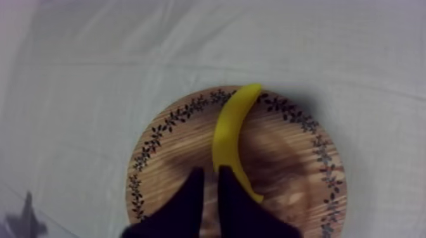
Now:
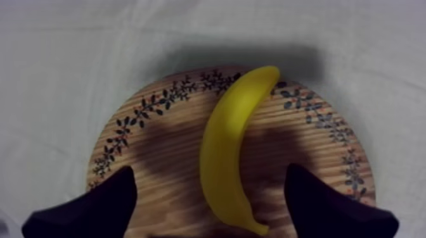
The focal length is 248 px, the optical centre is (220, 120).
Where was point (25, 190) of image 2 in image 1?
[68, 191]
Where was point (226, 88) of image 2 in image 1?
[227, 100]
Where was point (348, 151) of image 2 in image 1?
[316, 137]
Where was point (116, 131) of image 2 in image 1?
[151, 136]
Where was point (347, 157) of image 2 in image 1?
[316, 141]
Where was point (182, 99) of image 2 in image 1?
[198, 110]
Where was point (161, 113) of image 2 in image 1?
[184, 121]
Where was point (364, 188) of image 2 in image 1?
[333, 164]
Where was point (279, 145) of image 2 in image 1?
[266, 137]
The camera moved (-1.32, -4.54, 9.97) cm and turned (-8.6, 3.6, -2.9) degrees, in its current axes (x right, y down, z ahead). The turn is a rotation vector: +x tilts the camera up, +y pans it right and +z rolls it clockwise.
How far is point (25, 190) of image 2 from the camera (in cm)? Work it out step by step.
In image 1: (68, 191)
Lens distortion: too large to triangulate
Depth by eye ≈ 27.5 cm
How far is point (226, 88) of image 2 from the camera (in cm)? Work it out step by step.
In image 1: (227, 100)
Lens distortion: small
Corrected for the turn = (227, 100) rotated by (8.6, -3.6, 2.9) degrees = (213, 62)
Disparity in y = 62 - 88 = -26 px
Pixels from centre = 62 - 120 = -58 px
Depth = (focal length * move down - pixels from centre * move ahead) / disparity = (248 * (-4.54) - (-58) * 9.97) / (-26) = (-1125.92 - (-578.26)) / (-26) = -547.66 / (-26) = 21.1 cm
